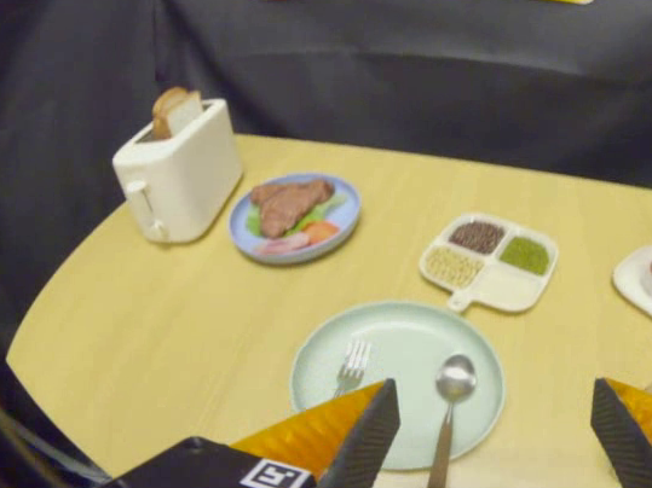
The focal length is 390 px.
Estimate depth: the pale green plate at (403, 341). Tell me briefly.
Estimated at 39.5 cm.
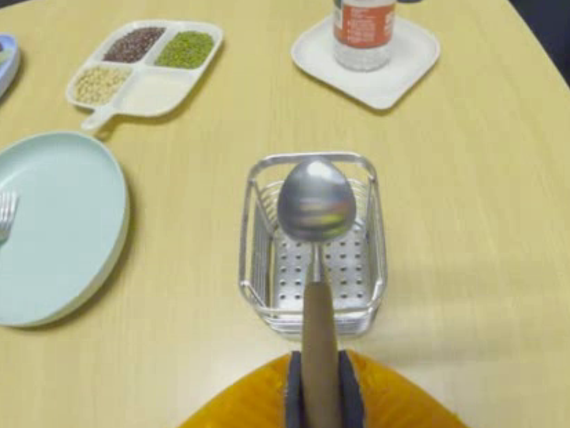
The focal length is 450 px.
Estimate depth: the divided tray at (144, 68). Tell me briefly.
Estimated at 45.0 cm.
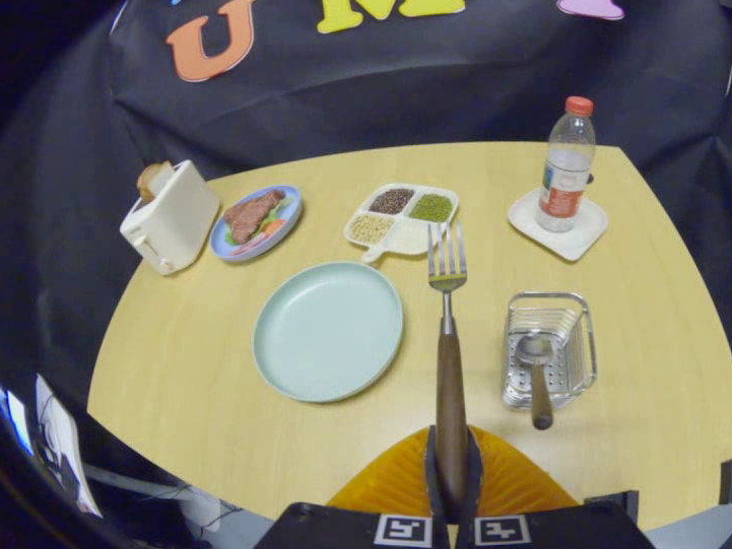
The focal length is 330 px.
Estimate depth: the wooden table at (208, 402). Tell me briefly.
Estimated at 40.7 cm.
